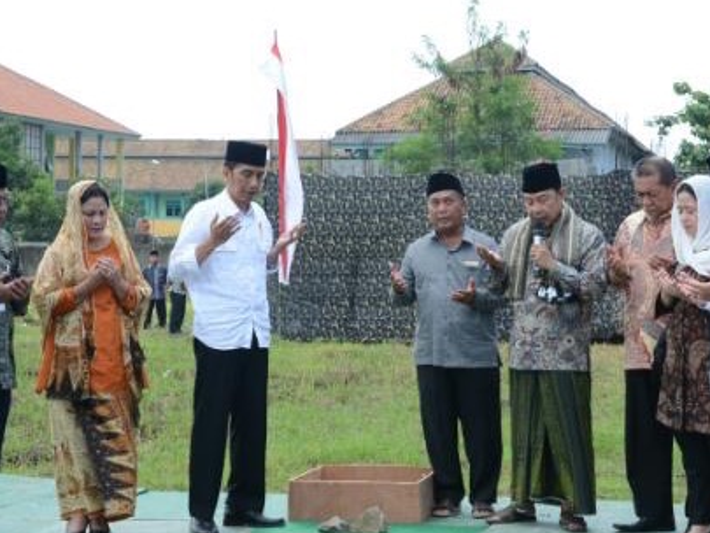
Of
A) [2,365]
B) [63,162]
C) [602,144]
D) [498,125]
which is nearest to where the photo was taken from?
[2,365]

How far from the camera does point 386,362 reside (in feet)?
47.2

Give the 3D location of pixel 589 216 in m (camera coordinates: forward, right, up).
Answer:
(15.04, 2.36, 0.50)

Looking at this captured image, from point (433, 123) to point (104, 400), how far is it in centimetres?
2325

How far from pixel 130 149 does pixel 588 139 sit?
1382 inches

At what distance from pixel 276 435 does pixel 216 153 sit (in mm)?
63112

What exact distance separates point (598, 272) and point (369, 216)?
870 cm

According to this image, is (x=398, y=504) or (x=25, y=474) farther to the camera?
(x=25, y=474)

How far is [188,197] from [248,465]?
6225cm

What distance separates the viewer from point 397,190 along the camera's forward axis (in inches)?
607

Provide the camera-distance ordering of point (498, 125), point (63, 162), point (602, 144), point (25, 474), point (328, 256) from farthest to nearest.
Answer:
1. point (63, 162)
2. point (602, 144)
3. point (498, 125)
4. point (328, 256)
5. point (25, 474)

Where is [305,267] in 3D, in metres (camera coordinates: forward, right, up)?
(15.71, -0.51, -0.01)

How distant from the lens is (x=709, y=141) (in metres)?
36.1

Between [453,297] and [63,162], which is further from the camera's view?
[63,162]

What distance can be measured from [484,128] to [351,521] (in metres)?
22.7

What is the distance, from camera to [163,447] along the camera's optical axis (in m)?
10.2

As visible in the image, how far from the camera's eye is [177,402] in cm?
1250

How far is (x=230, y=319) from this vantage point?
708cm

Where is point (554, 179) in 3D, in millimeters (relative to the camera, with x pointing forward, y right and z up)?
(6967, 928, 404)

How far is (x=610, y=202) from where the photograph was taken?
1504 centimetres

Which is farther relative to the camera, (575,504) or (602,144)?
(602,144)

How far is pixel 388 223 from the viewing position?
1543 centimetres

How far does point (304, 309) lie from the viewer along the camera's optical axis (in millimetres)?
15862
